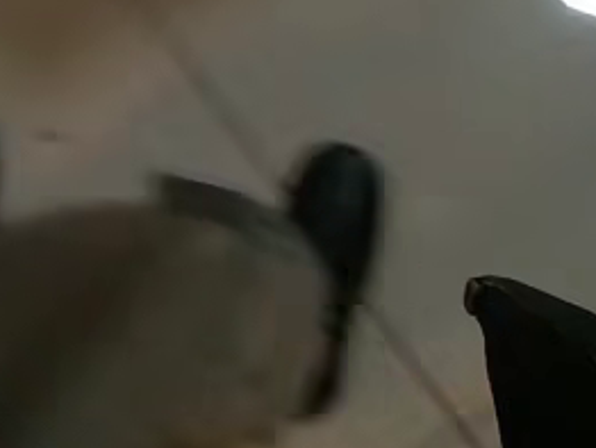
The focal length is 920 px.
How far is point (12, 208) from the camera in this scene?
65.0 cm

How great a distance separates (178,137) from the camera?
0.63m

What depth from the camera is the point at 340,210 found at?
23.78 inches

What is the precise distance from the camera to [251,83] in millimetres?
622

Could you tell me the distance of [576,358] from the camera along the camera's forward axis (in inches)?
3.87

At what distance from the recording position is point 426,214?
615 millimetres

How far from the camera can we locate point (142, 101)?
0.63 m

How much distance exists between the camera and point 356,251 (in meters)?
0.61
